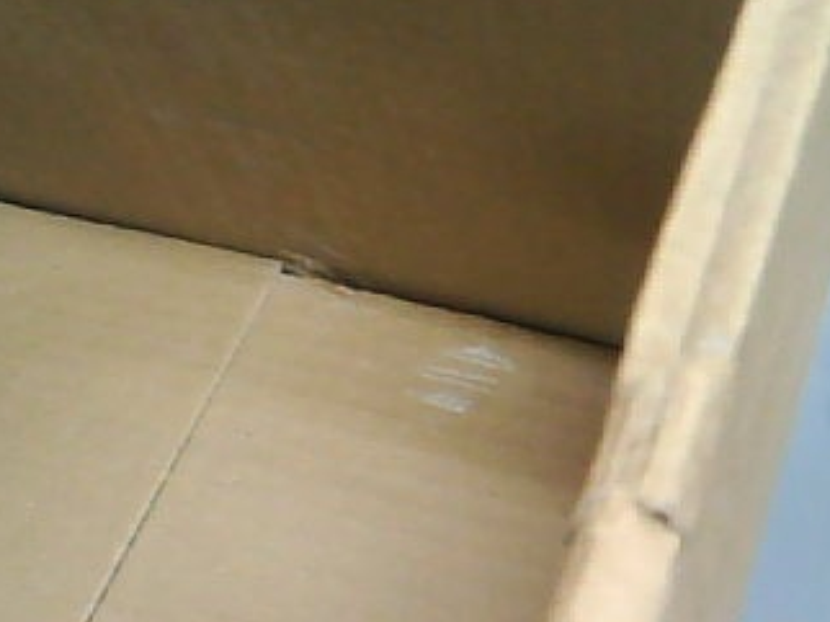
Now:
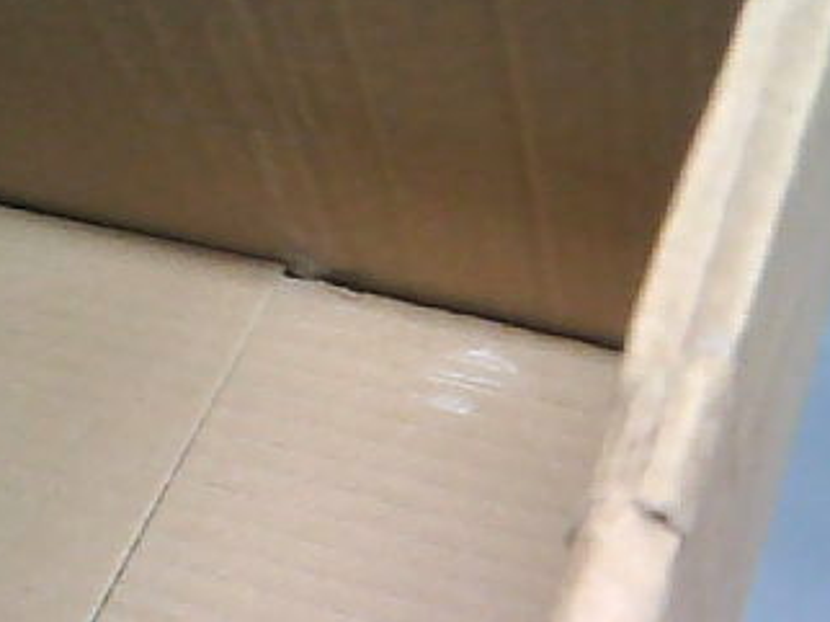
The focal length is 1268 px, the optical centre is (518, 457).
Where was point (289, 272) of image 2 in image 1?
[286, 269]
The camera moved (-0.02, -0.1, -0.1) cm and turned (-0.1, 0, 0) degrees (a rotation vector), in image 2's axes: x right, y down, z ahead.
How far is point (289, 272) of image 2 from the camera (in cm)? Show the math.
In image 1: (286, 269)
Lens distortion: small
Corrected for the turn = (286, 269) rotated by (0.1, 0, 0) degrees = (286, 267)
Shift in y = 267 − 272 = -5 px, too small to triangulate
Depth ≈ 37.2 cm
